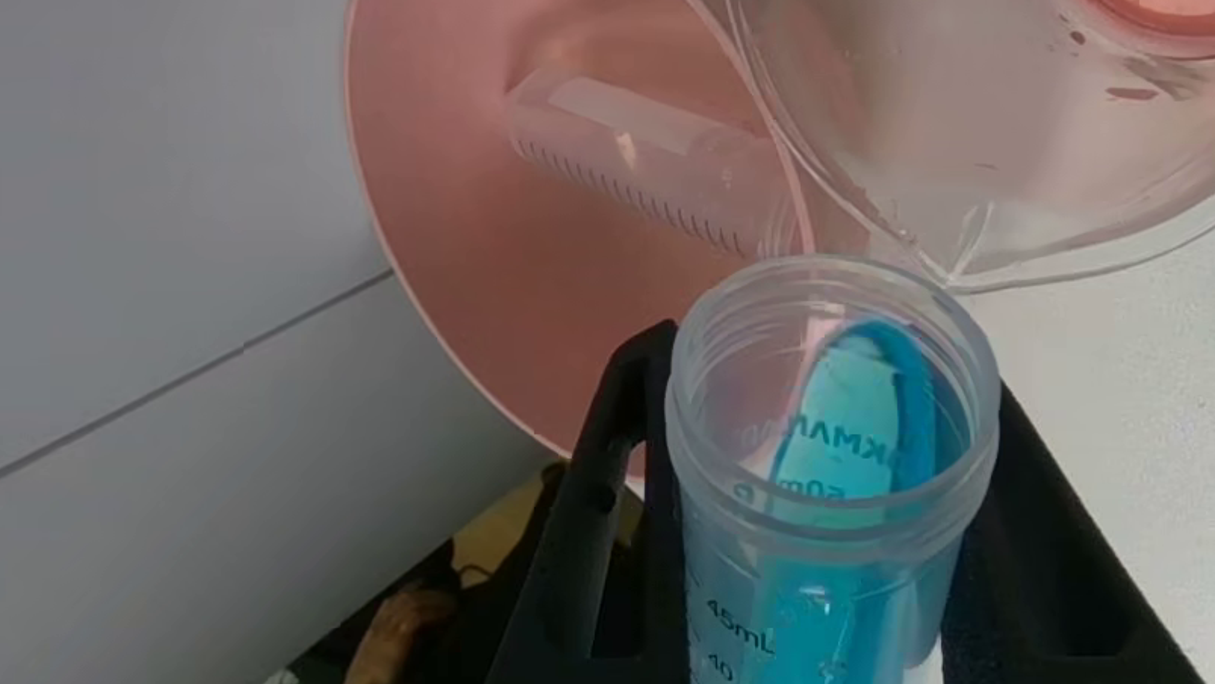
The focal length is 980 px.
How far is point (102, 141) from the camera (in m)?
0.282
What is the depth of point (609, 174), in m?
0.252
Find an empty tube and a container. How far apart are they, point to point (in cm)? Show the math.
Empty tube: pixel (652, 162), depth ≈ 24.2 cm
Container: pixel (1046, 156), depth ≈ 23.5 cm
Gap in the image plane ≈ 9.5 cm
Depth gap = 24.2 - 23.5 = 0.7 cm
Distance = sqrt(gap in the image plane^2 + depth gap^2) = sqrt(9.5^2 + 0.7^2) = 9.5 cm
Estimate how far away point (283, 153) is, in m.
0.345
